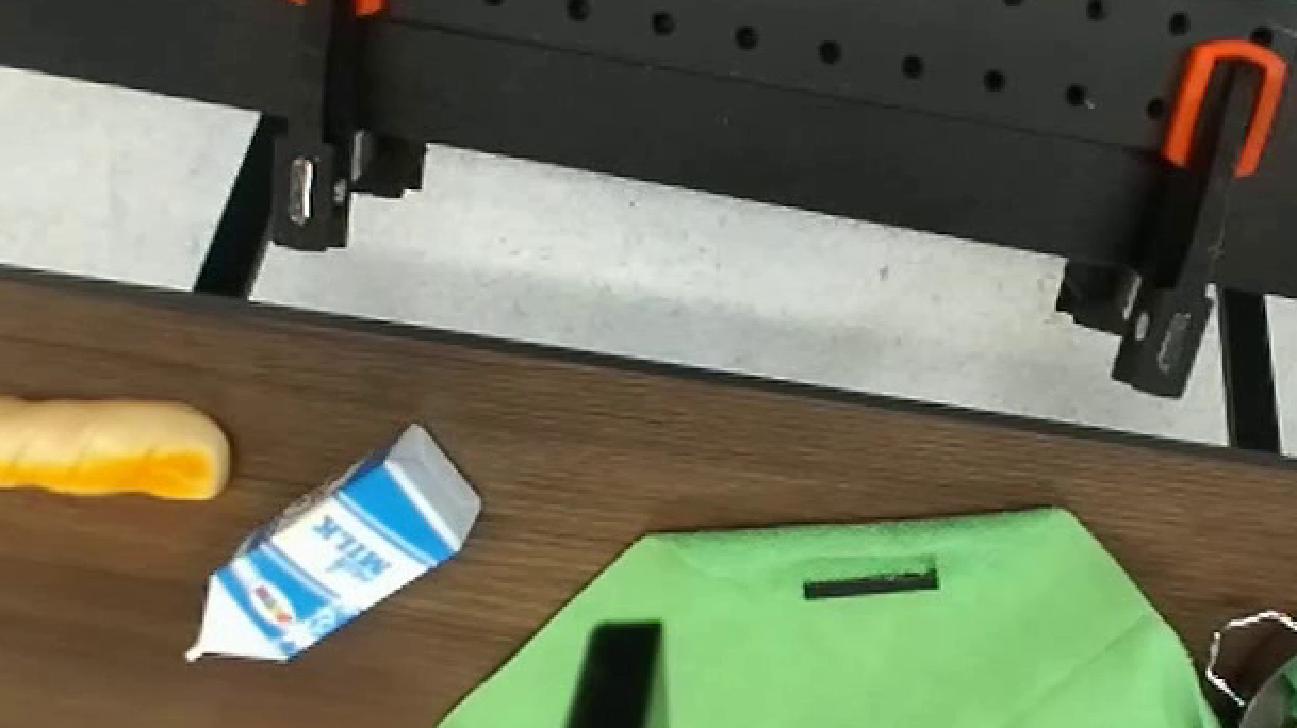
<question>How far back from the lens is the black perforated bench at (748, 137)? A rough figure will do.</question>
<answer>50 centimeters.</answer>
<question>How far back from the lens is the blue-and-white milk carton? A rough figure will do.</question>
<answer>52 centimeters.</answer>
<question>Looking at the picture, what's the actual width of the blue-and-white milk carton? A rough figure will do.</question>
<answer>4 centimeters.</answer>
